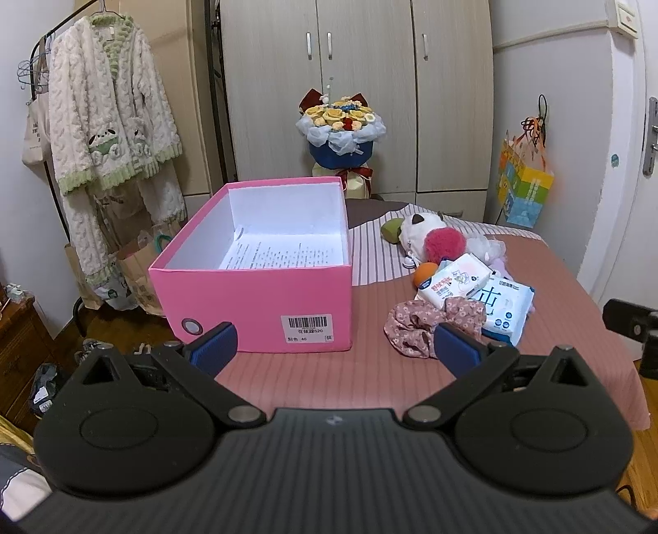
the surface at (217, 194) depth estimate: 47 cm
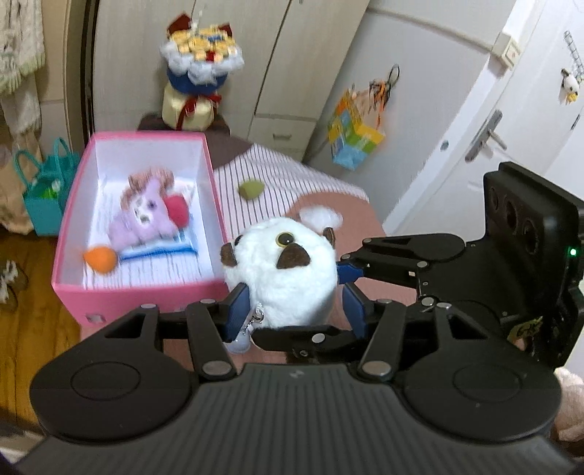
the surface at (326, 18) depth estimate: 88 cm
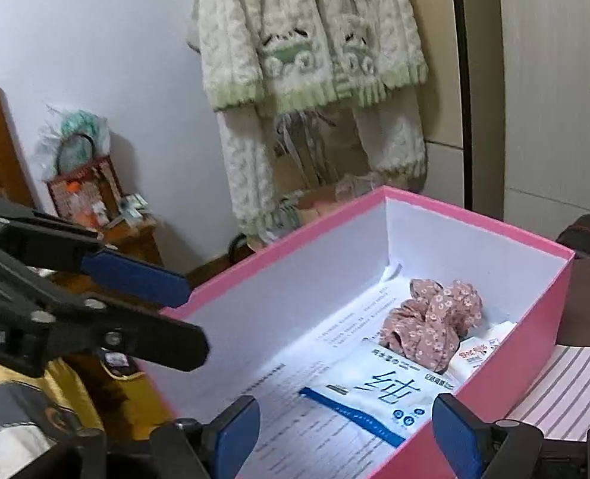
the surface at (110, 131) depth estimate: 138 cm
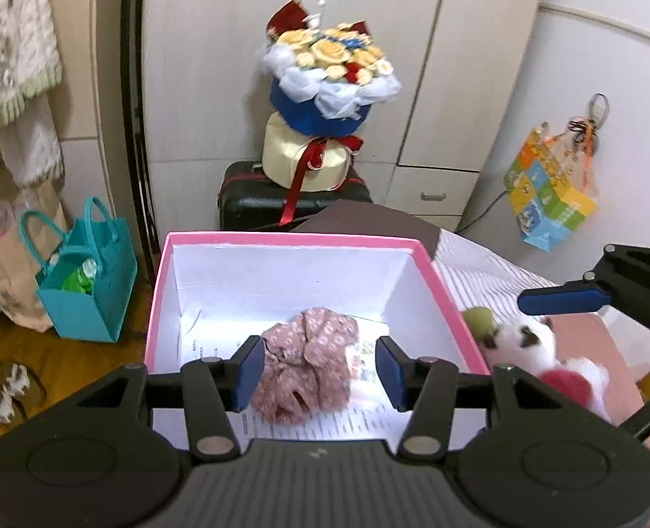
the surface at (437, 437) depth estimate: 6 cm
